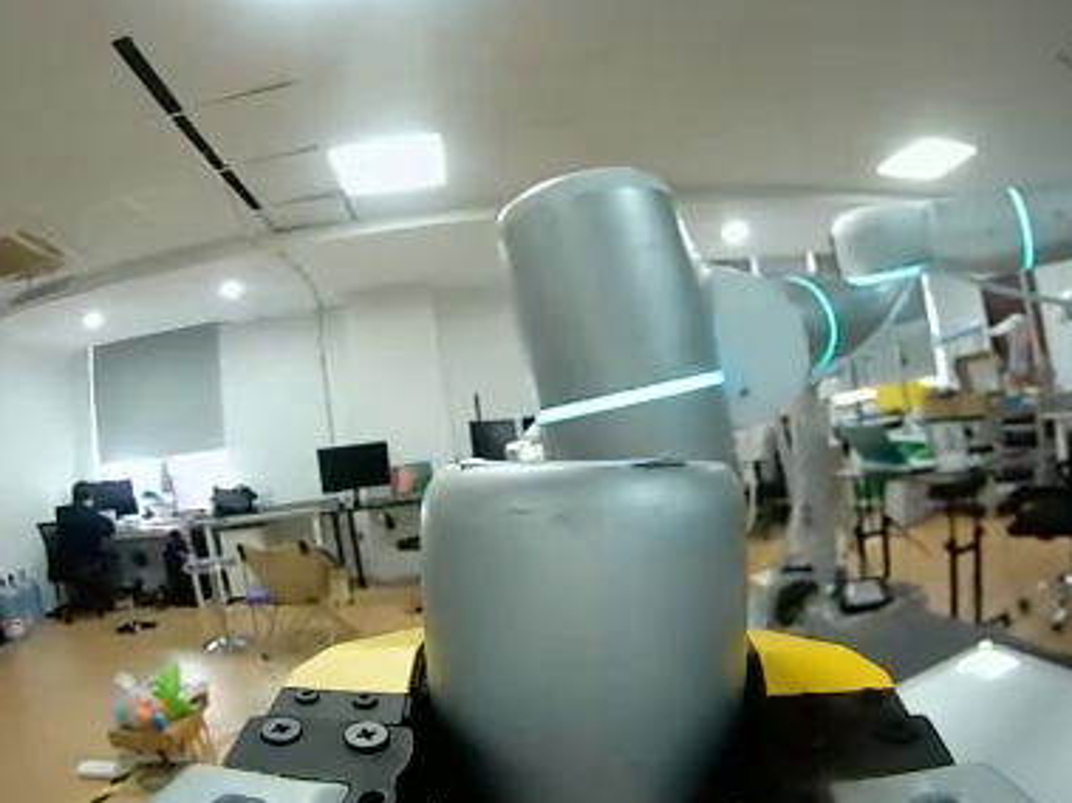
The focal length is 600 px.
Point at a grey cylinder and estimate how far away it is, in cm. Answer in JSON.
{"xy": [615, 318], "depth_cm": 26.5}
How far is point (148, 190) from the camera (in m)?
2.401
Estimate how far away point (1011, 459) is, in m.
3.763
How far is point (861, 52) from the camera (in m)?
2.405
